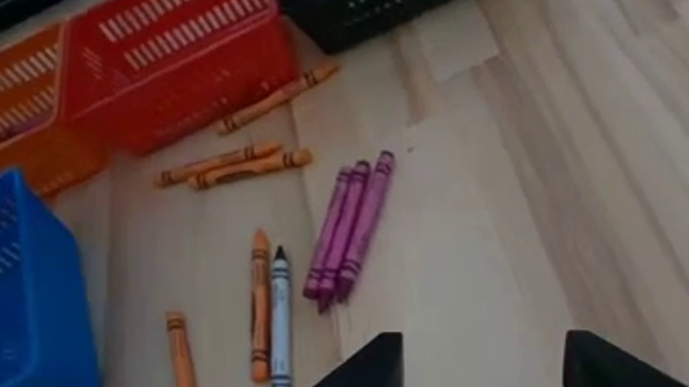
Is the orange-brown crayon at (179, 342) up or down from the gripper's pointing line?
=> down
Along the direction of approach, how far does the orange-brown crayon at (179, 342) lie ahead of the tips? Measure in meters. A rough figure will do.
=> 0.19
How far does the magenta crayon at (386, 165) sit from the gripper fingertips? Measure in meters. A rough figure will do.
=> 0.25
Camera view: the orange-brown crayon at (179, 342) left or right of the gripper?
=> left
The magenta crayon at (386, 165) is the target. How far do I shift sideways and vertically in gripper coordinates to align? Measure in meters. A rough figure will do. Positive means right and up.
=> (-0.03, -0.02)
